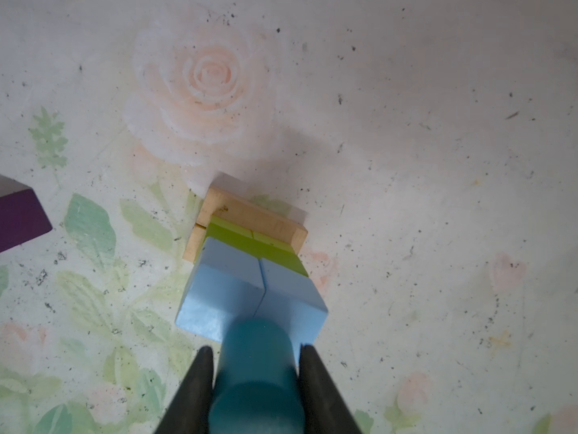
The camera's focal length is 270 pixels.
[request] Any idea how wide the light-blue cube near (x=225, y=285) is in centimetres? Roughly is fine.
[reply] 3
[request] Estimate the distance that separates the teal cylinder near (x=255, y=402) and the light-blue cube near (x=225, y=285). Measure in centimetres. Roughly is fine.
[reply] 4
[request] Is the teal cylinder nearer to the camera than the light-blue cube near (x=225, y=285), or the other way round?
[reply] teal cylinder
